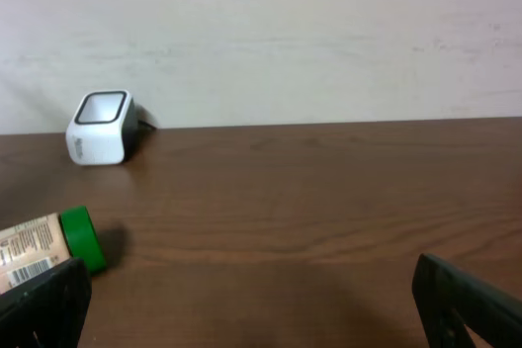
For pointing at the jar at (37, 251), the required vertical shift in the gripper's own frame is down.
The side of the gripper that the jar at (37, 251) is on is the left.
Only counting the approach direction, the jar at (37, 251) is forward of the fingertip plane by 13.6 centimeters.
